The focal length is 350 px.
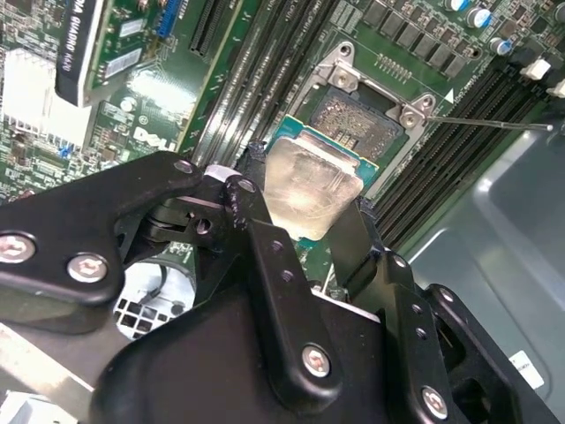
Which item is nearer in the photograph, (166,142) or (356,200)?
(356,200)

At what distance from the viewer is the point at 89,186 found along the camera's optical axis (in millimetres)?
78

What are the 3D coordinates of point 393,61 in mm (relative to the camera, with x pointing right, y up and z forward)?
(60, 79, 185)

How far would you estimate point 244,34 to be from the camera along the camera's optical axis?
172 millimetres

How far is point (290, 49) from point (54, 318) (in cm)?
16.6

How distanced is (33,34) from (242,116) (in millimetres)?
114

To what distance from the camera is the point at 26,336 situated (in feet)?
0.179

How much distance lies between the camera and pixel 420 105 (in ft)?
0.648

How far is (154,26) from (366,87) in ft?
0.365

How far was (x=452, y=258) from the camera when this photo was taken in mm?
221

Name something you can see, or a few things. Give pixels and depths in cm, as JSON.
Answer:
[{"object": "cpu", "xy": [311, 181], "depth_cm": 14.4}]

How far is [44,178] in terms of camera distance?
226 mm

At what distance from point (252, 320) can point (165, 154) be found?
2.32 inches

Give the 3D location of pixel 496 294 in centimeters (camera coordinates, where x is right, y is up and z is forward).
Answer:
(11.4, -4.4, 18.3)

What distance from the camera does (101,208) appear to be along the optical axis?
0.242ft

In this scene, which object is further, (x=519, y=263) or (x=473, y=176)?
(x=473, y=176)

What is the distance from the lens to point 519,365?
159mm
